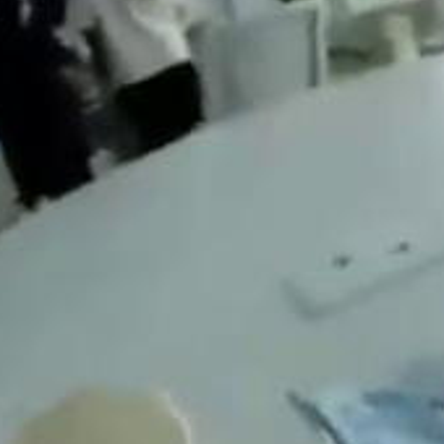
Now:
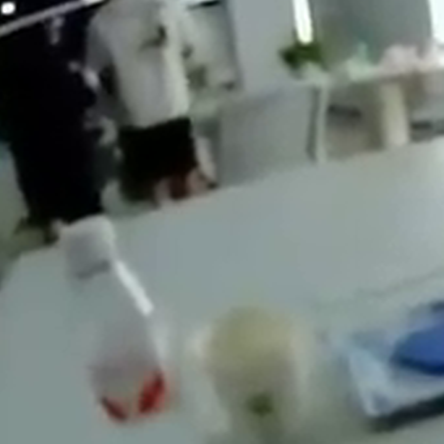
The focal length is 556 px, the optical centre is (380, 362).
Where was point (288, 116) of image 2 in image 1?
[283, 39]
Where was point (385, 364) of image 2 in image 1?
out of view
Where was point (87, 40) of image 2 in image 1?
[68, 0]
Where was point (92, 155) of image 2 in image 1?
[83, 122]
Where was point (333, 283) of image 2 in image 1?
[337, 258]
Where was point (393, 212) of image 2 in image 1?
[425, 134]
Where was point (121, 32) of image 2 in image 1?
out of view
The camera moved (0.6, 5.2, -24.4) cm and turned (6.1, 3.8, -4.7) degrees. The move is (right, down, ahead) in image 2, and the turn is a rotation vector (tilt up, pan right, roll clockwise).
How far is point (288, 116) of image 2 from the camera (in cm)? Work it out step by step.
Same point in image 1: (283, 39)
Lens distortion: too large to triangulate
Depth by eye ≈ 160.0 cm
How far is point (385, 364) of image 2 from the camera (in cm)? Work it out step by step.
Same point in image 1: out of view, so can't triangulate
Depth by eye ≈ 42.1 cm
